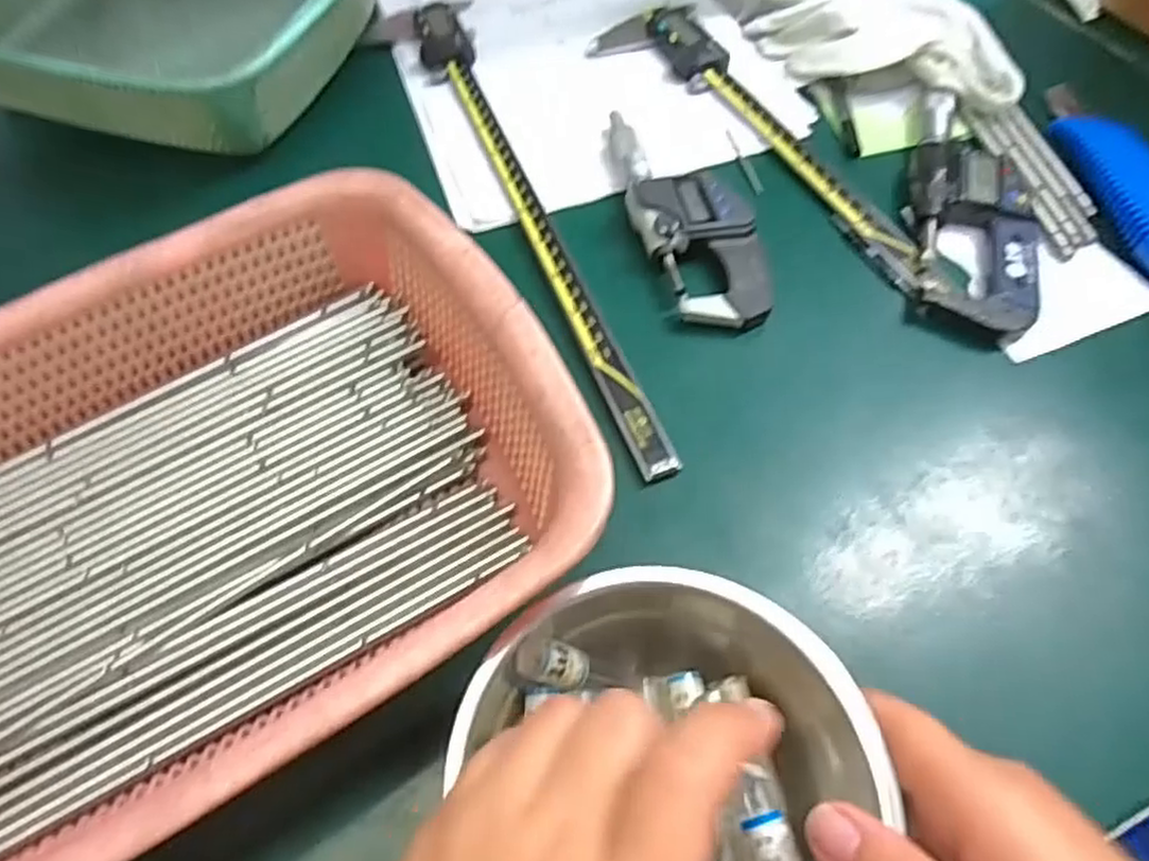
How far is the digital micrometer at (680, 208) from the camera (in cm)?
39.6
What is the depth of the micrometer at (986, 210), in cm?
37.8
